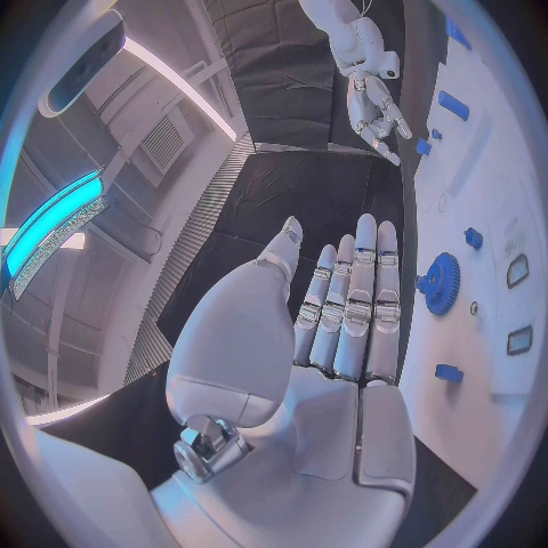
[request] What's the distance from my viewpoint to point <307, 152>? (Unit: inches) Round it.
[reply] Somewhere near 44 inches.
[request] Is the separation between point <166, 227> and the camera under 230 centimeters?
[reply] Yes
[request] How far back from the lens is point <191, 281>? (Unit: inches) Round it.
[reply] Depth: 44 inches.
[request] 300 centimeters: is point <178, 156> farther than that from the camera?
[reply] No
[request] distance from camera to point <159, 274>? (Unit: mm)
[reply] The depth is 1488 millimeters.
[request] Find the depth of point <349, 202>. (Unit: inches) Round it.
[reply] Depth: 34 inches.
